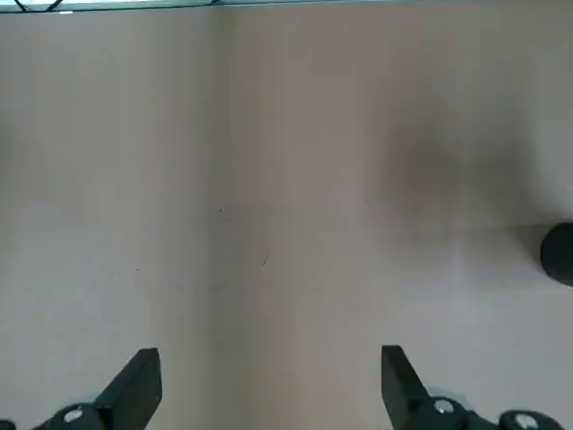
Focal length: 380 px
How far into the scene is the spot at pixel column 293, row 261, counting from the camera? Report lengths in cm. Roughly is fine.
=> It's about 56 cm away.
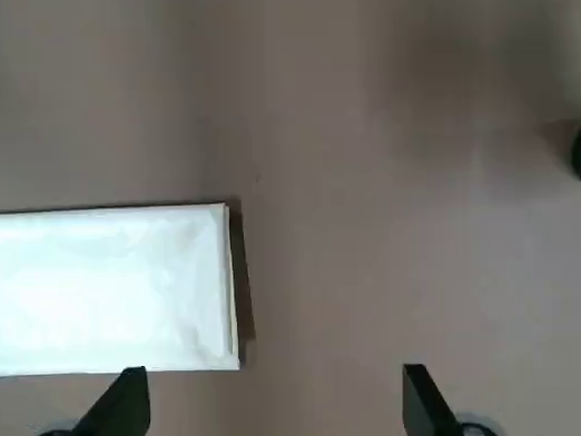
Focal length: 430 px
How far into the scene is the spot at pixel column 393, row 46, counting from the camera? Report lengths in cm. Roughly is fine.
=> It's about 54 cm away.
